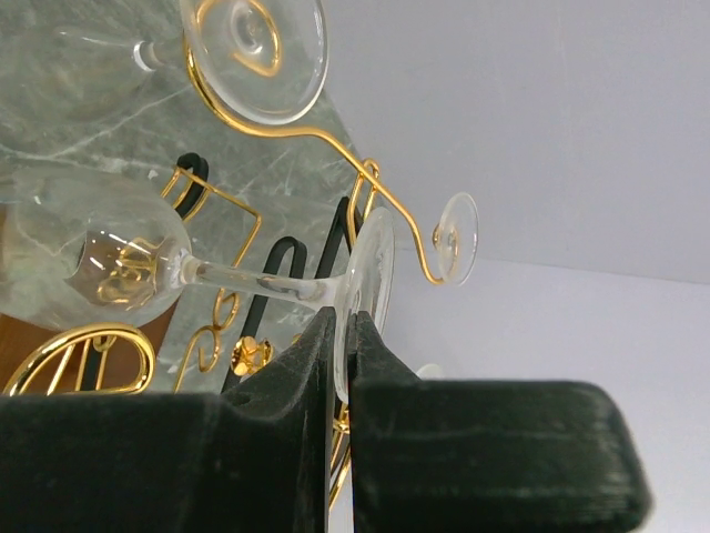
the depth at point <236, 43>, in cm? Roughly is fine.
16 cm
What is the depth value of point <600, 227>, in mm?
536 mm
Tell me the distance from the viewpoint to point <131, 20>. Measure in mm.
373 mm
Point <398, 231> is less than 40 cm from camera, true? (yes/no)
No
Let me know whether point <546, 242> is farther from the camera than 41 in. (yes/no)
No
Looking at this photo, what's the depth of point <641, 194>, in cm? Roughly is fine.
48 cm
